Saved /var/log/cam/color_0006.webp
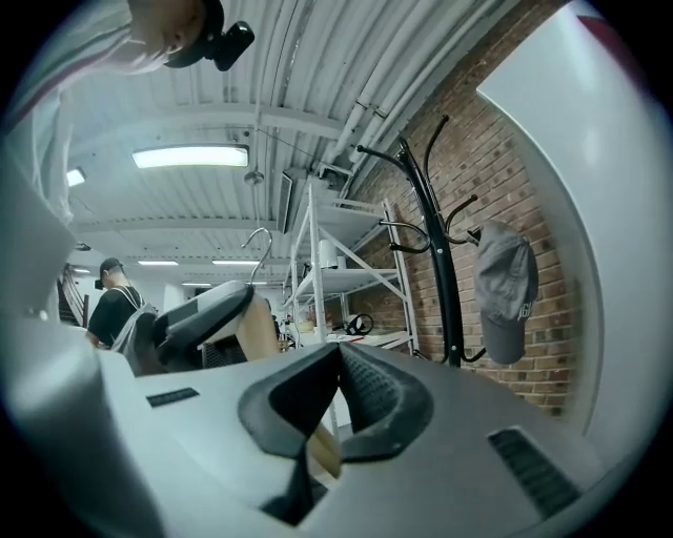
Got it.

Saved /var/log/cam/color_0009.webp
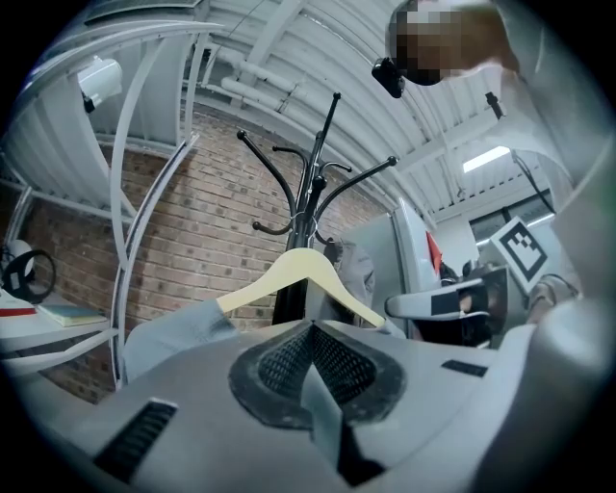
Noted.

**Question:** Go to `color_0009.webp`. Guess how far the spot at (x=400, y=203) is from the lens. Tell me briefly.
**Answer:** 42.0 centimetres or so.

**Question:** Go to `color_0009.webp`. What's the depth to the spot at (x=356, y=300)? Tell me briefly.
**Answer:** Looks like 23.2 centimetres.

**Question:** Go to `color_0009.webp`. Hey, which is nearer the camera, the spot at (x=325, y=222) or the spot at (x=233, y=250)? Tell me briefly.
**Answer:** It looks like the spot at (x=233, y=250) is nearer.

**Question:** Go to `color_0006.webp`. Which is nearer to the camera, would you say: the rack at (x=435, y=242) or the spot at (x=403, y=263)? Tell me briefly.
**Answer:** The rack at (x=435, y=242), by the look of it.

